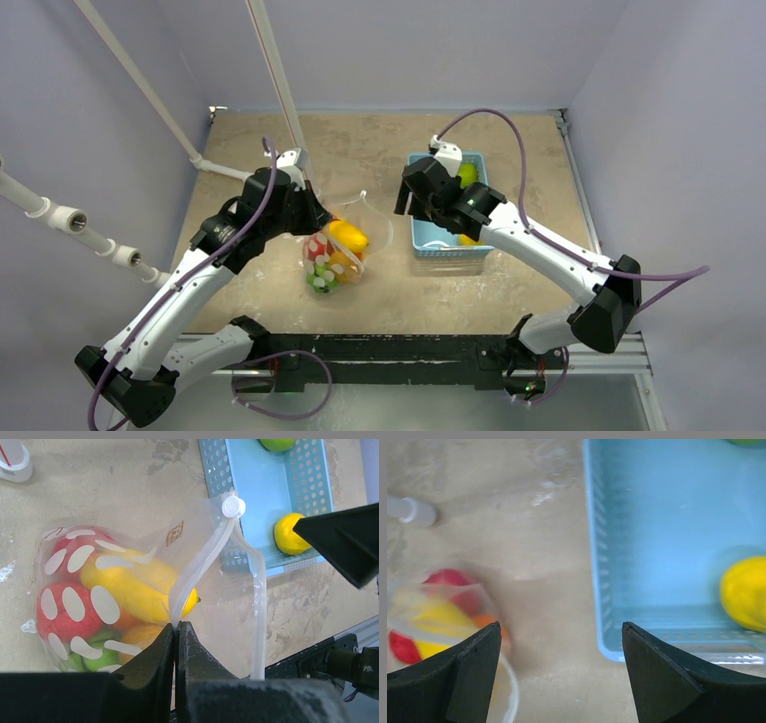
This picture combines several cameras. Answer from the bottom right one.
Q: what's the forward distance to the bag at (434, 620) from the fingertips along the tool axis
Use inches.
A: 3.0
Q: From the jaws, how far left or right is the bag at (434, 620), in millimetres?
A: 131 left
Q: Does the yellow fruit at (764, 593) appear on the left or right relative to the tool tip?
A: right
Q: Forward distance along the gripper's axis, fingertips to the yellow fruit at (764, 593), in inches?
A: 2.9
